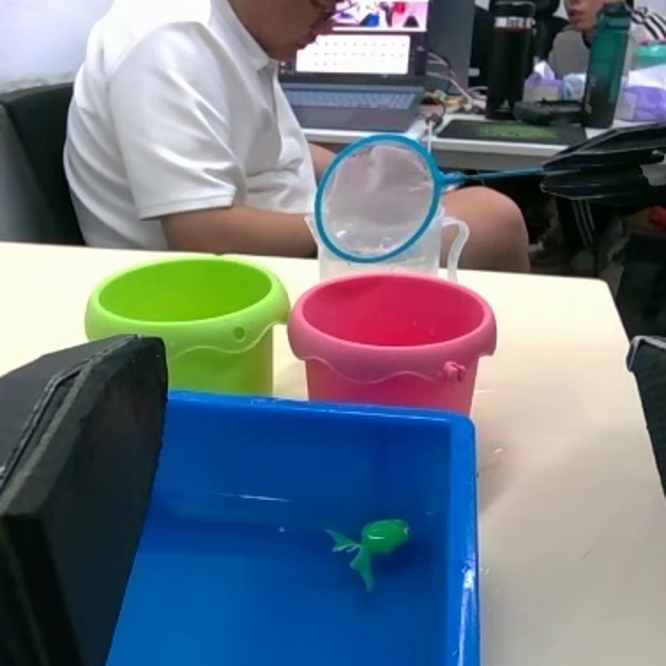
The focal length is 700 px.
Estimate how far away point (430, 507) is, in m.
0.32
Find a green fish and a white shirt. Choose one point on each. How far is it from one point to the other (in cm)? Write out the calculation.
Green fish: at (380, 536), depth ~ 31.9 cm
White shirt: at (184, 124), depth ~ 87.3 cm
Difference in the image plane ~ 45.7 cm
Depth difference = 87.3 - 31.9 = 55.4 cm
Distance = sqrt(difference in the image plane**2 + depth difference**2) = sqrt(45.7**2 + 55.4**2) = 71.8 cm
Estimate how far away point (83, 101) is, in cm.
88.7
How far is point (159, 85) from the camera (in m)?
0.85
